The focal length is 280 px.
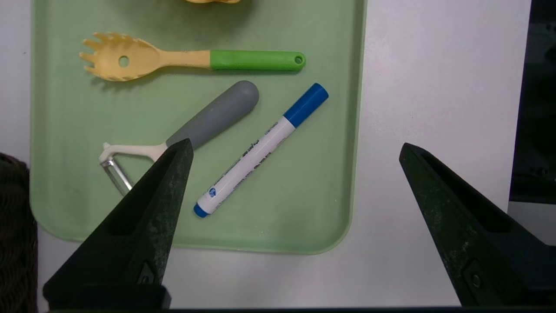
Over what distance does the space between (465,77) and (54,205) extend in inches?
14.75

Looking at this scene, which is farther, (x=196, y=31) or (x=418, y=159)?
(x=196, y=31)

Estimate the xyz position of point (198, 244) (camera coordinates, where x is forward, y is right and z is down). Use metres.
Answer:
(0.246, -0.069, 0.076)

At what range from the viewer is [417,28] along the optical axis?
0.234 m

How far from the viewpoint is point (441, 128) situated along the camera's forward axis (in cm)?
23.8

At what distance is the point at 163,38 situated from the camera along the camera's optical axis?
0.238 m

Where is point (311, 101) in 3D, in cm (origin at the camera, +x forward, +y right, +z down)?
(22.5, 2.7, -4.6)

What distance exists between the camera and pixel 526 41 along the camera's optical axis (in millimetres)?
233

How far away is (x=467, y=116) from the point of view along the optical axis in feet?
0.778

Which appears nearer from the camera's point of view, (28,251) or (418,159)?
(418,159)

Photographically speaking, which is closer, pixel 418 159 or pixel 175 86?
pixel 418 159

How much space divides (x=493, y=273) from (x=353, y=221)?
17.7 centimetres

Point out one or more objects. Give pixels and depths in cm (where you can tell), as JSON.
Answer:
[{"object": "peeler", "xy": [182, 134]}, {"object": "marker", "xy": [260, 150], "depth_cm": 22.8}]

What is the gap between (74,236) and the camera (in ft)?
0.808

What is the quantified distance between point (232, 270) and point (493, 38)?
0.985 feet

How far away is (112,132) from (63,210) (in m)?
0.084

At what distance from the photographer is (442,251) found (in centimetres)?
9.3

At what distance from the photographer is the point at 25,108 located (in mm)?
247
